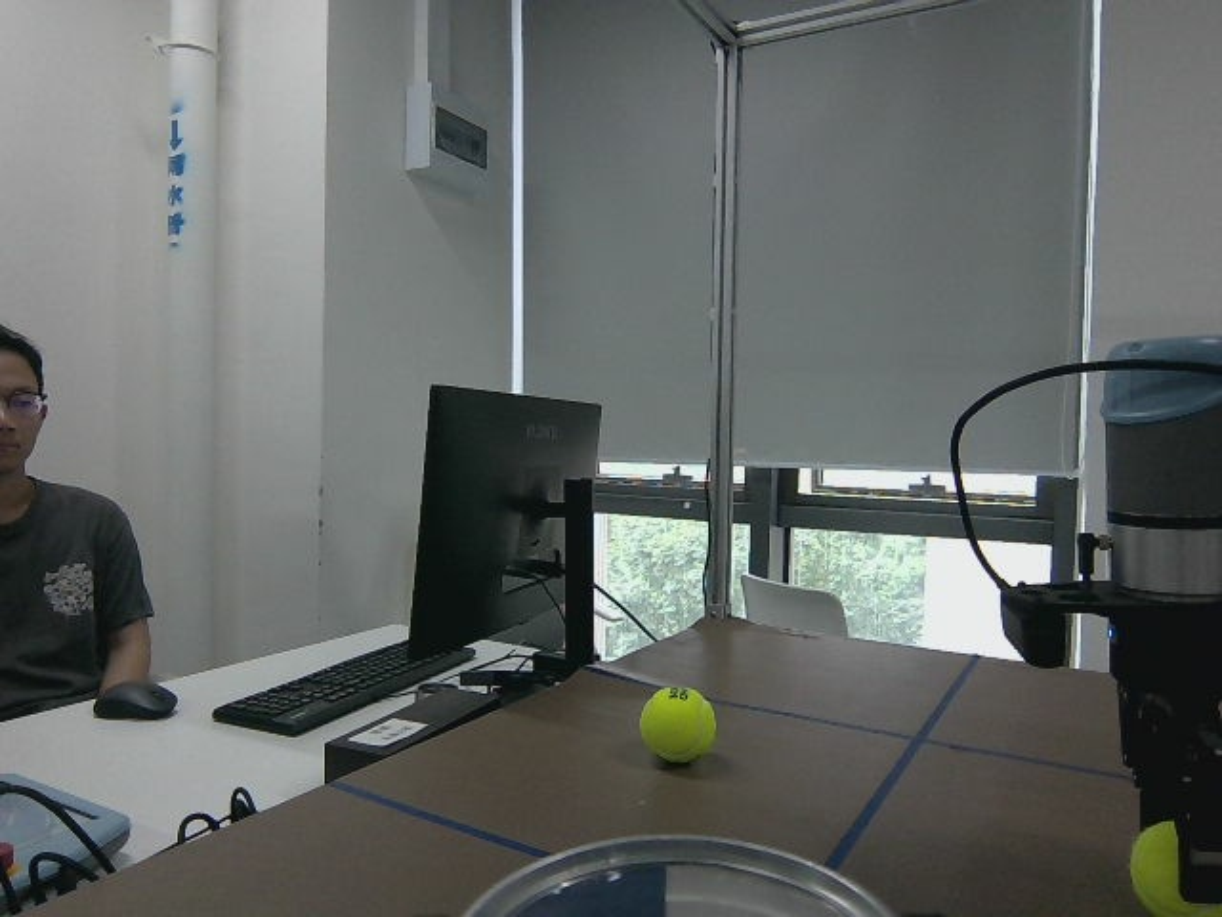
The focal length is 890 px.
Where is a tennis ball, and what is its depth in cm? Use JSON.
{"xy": [676, 717], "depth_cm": 78.6}
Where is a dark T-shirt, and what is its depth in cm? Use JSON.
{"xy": [69, 554], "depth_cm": 159.7}
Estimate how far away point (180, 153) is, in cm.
229.7
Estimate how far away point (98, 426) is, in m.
2.449
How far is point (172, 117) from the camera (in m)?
2.296
